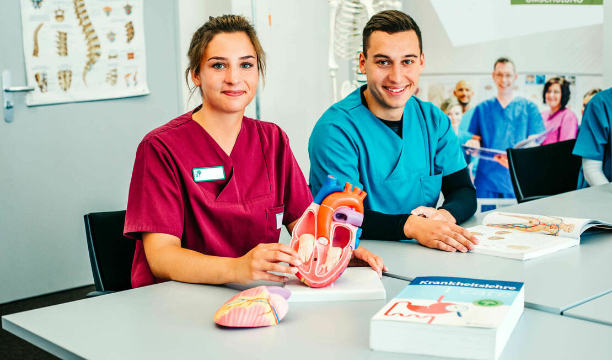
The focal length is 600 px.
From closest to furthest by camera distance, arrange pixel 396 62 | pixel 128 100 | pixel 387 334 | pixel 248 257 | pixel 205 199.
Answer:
pixel 387 334 < pixel 248 257 < pixel 205 199 < pixel 396 62 < pixel 128 100

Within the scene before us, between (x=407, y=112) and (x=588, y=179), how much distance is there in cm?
112

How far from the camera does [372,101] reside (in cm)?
201

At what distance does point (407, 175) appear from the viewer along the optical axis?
1983mm

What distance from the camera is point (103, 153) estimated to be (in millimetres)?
3344

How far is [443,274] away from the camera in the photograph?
1.30m

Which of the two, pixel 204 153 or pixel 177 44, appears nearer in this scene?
pixel 204 153

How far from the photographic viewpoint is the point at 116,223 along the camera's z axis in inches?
63.3

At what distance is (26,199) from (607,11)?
11.5 feet

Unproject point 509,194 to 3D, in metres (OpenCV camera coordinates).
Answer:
(1.27, 0.09, 3.79)

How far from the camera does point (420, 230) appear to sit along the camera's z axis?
5.16ft

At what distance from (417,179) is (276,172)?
598mm

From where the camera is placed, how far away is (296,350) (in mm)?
900

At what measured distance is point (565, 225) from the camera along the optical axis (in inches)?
62.9

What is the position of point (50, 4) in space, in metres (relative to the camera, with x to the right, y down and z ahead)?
(-1.29, -0.89, 3.06)

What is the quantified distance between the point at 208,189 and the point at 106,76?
2.14 m

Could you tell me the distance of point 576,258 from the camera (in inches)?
55.2

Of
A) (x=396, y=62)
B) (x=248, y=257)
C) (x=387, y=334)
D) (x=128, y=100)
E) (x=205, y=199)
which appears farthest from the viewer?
(x=128, y=100)

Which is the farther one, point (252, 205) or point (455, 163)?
point (455, 163)

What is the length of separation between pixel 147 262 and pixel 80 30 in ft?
7.06

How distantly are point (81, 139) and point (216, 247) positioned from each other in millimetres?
2074

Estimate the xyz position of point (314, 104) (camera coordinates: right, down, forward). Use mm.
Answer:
(58, -507, 4070)
